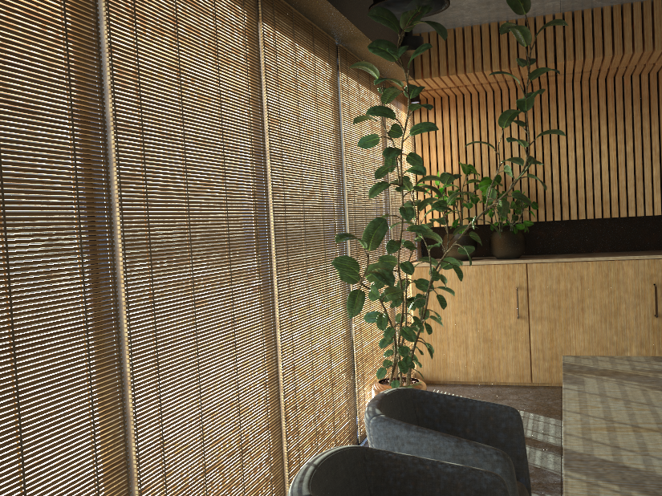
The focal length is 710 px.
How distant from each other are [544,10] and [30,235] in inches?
213

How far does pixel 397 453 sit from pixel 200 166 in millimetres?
1524

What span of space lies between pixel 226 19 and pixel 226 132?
22.4 inches

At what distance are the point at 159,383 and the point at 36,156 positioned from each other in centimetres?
104

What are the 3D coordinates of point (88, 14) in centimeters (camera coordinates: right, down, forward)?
(-84, -81, 246)

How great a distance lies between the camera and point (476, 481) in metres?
2.46

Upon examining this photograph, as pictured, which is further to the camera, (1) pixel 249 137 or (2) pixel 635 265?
(2) pixel 635 265

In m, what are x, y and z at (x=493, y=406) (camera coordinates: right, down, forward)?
(0.76, 0.74, 3.33)

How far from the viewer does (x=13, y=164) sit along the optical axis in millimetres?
2080

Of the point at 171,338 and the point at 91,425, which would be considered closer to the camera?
the point at 91,425

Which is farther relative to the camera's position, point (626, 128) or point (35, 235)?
point (626, 128)

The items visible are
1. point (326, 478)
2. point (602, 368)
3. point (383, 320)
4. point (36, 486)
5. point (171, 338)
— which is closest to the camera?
point (36, 486)

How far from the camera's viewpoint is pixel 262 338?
12.3 feet

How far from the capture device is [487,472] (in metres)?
2.47

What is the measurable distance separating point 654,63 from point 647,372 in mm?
4472

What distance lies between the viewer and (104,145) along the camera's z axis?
2.51 meters

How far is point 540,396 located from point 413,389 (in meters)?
3.77

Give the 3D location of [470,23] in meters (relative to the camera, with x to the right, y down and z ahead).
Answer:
(1.28, -2.06, 6.60)

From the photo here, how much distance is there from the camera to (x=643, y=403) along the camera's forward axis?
290 centimetres

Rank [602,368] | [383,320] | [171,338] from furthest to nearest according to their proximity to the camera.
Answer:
[383,320]
[602,368]
[171,338]

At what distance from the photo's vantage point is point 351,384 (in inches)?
209

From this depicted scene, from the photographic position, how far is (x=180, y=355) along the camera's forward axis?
295cm

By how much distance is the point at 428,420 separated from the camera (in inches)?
133
